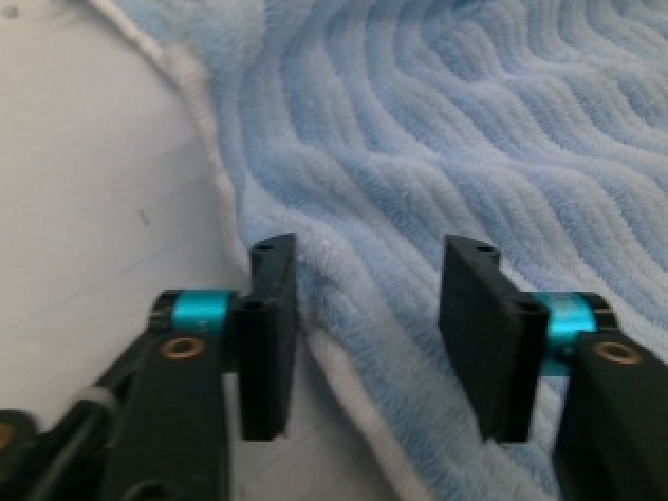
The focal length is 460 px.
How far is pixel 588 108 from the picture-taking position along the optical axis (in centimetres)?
14.7

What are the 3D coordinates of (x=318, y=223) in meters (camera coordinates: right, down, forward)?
(-0.004, -0.006, 0.104)

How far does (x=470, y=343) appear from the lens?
0.270 feet

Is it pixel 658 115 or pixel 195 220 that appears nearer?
pixel 195 220

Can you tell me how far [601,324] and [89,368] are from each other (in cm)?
10.1

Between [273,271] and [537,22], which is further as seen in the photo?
[537,22]

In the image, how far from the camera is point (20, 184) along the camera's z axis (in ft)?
0.40

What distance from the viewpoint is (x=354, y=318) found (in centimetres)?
9.3

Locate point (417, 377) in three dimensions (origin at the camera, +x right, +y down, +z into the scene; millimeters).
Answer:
(16, 25, 90)

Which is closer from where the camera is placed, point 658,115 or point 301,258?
point 301,258

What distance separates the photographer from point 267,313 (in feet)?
0.23

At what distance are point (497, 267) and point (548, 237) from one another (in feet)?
0.12

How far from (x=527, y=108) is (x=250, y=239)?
97 millimetres

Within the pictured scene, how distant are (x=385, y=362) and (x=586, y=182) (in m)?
0.07

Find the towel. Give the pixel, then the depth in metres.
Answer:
(514, 136), 0.136 metres

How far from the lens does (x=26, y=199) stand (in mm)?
120

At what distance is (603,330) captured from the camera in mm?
73

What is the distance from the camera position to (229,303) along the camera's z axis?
2.96 inches
